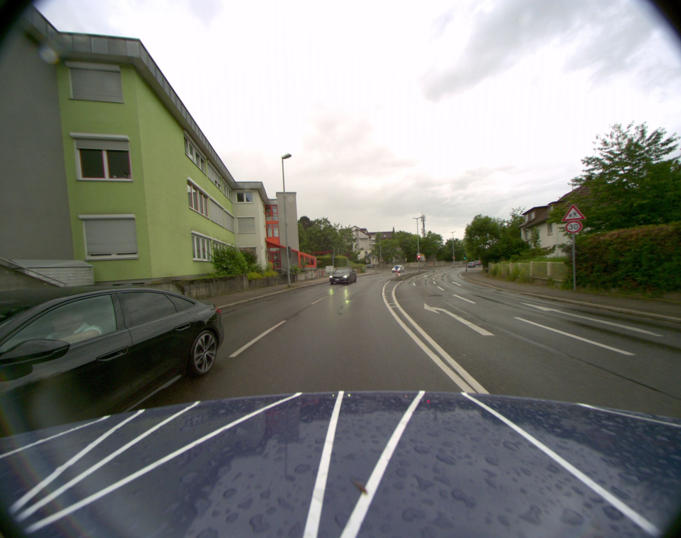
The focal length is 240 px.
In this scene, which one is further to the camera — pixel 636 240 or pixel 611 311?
pixel 636 240

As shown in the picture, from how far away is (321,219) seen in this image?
64.7 m

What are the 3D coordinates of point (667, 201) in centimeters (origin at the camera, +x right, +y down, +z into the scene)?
(1475, -318, 1081)

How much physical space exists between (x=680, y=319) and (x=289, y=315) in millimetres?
11029

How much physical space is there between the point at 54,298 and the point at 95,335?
733 cm

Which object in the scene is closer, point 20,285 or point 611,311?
point 20,285

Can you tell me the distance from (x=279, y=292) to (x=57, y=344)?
1389cm

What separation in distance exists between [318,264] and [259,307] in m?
28.1

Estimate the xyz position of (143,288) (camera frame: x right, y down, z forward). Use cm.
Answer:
(-795, 68, 961)

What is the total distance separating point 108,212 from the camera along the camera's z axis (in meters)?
9.75

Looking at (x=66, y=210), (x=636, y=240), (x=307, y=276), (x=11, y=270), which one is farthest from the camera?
(x=307, y=276)

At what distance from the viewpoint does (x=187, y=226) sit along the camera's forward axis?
14066mm

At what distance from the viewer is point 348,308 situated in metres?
10.1

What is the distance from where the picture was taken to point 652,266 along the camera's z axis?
8.30 metres

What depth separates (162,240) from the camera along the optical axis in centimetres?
1124

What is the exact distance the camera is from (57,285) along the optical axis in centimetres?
821

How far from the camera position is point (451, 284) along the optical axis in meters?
20.5

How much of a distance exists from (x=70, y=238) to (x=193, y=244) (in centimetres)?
578

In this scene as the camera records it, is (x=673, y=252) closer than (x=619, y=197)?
Yes

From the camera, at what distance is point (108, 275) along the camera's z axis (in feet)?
32.3

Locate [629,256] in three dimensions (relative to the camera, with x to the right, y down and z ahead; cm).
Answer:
(1076, -57, 896)

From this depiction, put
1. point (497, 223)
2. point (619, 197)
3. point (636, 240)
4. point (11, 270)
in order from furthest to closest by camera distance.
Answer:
point (497, 223)
point (619, 197)
point (636, 240)
point (11, 270)

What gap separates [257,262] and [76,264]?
12776 mm
